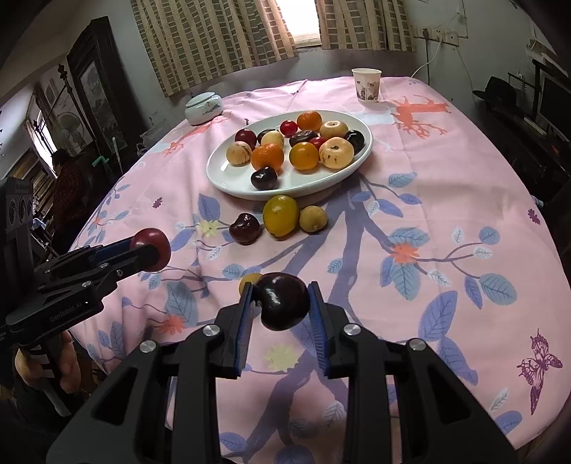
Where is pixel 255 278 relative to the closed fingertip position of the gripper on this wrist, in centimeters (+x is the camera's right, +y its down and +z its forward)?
(-2.4, 0.2, 5.4)

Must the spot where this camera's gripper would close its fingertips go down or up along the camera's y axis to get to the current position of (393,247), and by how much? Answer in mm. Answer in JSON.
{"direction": "up", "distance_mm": 23}

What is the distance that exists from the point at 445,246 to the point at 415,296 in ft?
0.207

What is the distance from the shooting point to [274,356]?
0.492 feet

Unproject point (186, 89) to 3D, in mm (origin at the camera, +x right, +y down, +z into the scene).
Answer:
(-599, -897, 1053)

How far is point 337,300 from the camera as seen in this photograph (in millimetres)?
173

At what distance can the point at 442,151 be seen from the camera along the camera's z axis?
250mm

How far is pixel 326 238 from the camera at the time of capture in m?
0.217

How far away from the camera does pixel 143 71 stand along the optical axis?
104.5cm

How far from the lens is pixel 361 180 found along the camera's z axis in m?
0.258

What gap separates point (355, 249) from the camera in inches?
7.88

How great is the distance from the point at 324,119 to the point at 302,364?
378 millimetres

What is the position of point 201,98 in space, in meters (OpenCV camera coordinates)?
(-0.267, -0.443, 0.588)

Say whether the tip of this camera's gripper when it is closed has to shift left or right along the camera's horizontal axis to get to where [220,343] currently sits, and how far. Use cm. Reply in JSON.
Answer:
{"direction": "left", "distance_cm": 2.4}

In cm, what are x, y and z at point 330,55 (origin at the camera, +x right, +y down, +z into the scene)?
(25.2, -94.6, 86.1)

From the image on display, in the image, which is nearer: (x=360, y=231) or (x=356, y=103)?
(x=360, y=231)

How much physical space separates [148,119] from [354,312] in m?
1.964

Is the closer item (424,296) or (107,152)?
(424,296)

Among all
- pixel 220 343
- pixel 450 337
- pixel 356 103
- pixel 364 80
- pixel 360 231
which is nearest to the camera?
pixel 220 343

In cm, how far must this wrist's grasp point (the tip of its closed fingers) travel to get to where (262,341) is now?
6.2

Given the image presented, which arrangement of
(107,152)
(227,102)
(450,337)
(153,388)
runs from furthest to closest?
1. (107,152)
2. (227,102)
3. (450,337)
4. (153,388)

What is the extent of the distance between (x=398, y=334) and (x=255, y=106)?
660 mm

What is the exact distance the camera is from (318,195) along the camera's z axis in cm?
25.8

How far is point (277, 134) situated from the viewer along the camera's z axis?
1.046 ft

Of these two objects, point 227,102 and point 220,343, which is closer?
point 220,343

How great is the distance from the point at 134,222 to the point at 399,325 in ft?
1.382
